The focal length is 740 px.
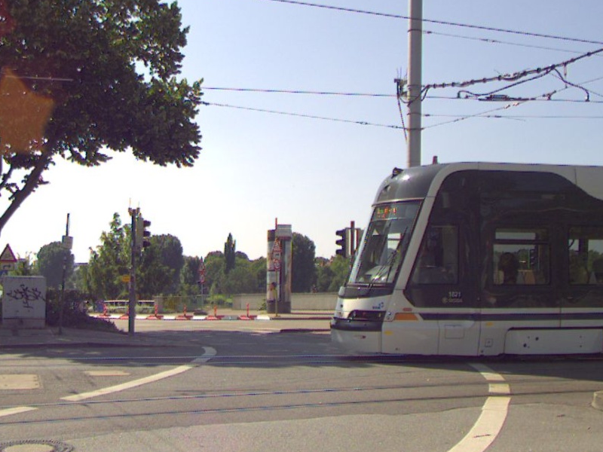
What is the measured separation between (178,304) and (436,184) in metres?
39.6

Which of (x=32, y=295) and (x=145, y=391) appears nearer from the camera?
(x=145, y=391)

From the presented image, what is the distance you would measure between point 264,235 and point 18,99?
24.9 m

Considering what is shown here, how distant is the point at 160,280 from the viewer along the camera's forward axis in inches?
2275

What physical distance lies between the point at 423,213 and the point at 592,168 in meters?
3.34

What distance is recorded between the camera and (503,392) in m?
9.97

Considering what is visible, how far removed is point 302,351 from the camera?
14.3 meters

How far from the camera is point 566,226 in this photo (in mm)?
15350

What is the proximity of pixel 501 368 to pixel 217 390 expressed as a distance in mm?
5091

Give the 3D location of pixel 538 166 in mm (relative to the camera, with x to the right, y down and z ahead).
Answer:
(4271, -1035, 15190)

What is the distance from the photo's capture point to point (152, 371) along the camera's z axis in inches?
425

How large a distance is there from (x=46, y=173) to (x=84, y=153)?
4161 millimetres

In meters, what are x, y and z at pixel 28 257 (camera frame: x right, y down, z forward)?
(-26.14, 2.82, 68.11)

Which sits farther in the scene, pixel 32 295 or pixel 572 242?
pixel 32 295

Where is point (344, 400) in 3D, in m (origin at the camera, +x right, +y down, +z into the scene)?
(0.47, 1.94, 8.82)

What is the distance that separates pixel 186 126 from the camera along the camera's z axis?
24004 millimetres

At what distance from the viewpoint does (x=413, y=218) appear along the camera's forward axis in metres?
15.0

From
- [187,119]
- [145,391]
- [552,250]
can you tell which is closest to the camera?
[145,391]

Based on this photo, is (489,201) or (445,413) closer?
(445,413)

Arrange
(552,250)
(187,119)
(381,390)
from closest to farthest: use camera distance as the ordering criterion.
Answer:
(381,390) → (552,250) → (187,119)

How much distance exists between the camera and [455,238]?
1528cm

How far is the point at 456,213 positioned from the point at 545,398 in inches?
216

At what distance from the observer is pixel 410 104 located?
20928 millimetres
